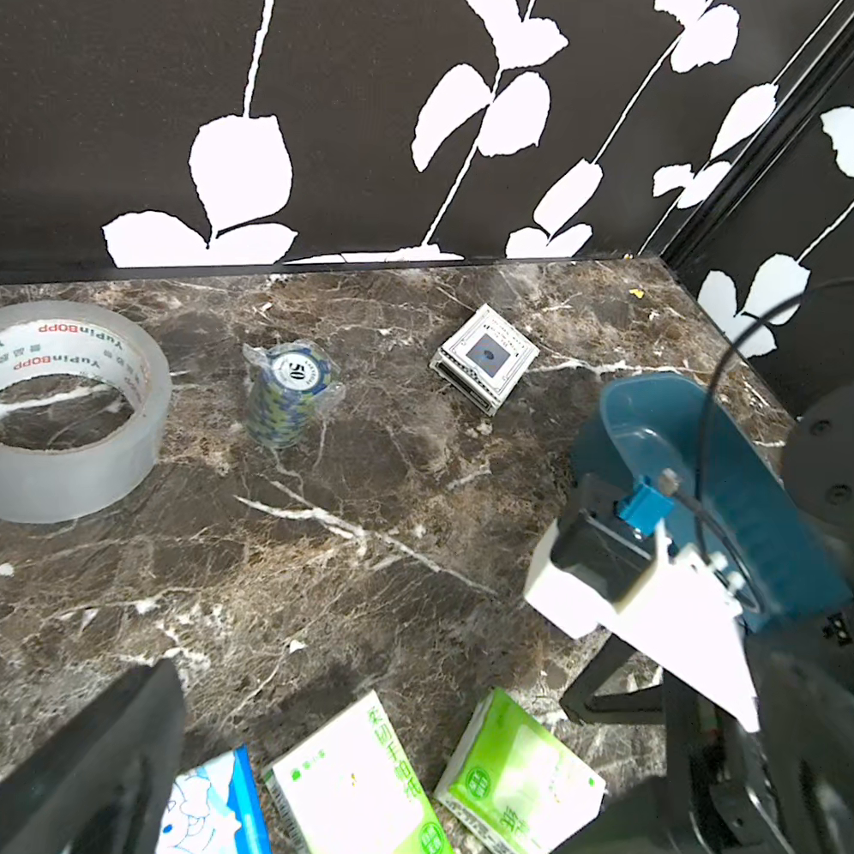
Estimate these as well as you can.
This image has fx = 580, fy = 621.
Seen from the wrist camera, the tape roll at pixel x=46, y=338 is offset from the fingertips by 23 cm left.
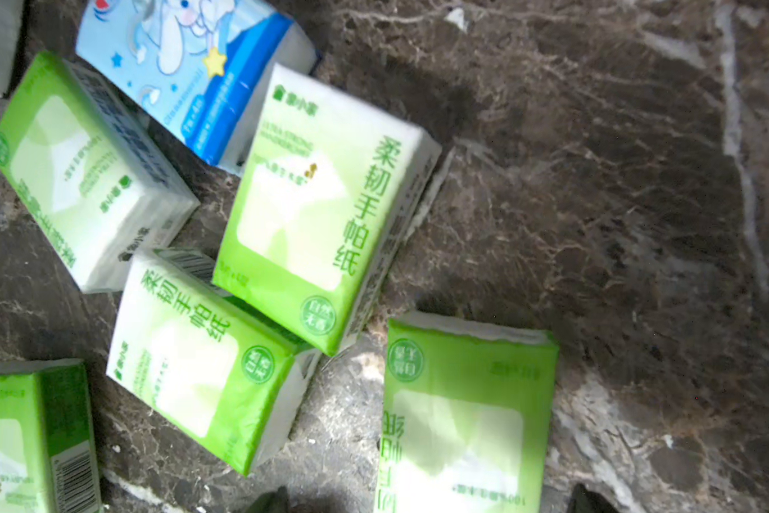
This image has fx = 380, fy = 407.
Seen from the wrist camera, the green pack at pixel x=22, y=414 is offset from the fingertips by 18 cm left.
